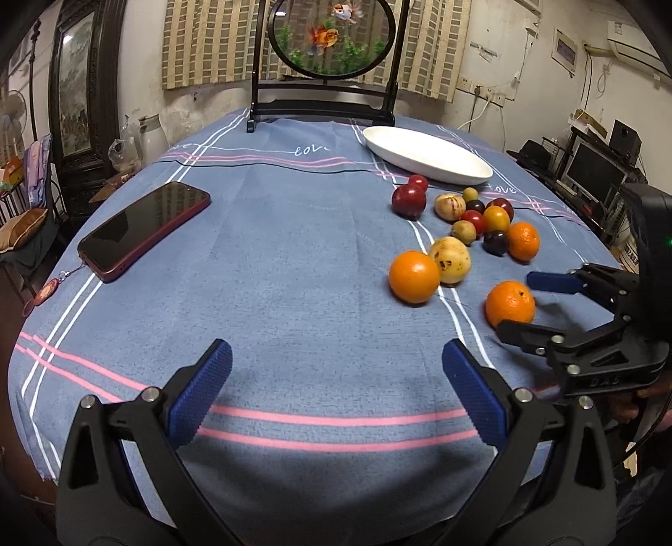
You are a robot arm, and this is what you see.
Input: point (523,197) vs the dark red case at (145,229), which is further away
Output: Point (523,197).
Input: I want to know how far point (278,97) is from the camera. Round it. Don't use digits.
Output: Forty-one inches.
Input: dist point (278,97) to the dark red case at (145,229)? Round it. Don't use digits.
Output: Forty-six inches.
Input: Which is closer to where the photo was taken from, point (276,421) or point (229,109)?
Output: Point (276,421).
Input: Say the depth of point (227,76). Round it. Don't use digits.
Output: Thirty-six inches.
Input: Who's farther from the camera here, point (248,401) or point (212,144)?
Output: Point (212,144).
